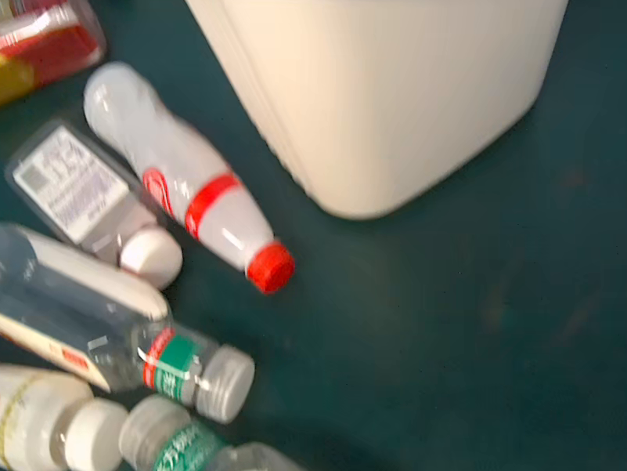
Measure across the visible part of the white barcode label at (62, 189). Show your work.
True size ≈ 5.5 cm
Endpoints: (42, 210), (97, 155)
Size in pixels = √((97 - 42)² + (210 - 155)²) = 78 px
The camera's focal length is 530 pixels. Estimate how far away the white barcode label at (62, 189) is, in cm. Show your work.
Depth = focal length × true size / size in pixels = 530 × 5.5 / 78 = 37.4 cm
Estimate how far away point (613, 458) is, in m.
0.292
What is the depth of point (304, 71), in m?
0.244
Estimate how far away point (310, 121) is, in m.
0.278
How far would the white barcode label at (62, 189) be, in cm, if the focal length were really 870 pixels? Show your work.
Depth = focal length × true size / size in pixels = 870 × 5.5 / 78 = 61.3 cm
